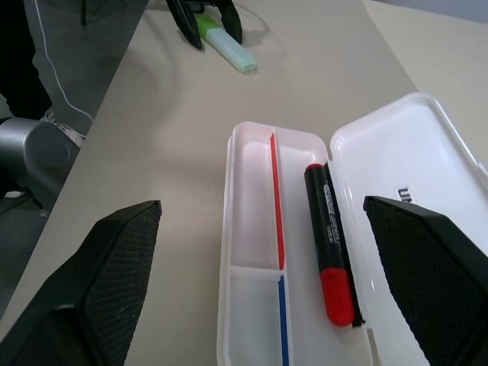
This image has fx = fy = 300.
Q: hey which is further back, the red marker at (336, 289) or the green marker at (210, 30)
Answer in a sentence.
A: The green marker is the farther one.
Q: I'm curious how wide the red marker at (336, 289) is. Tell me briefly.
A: Looks like 1.8 centimeters.
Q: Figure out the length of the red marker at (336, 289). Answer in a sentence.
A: It's 12.9 centimeters long.
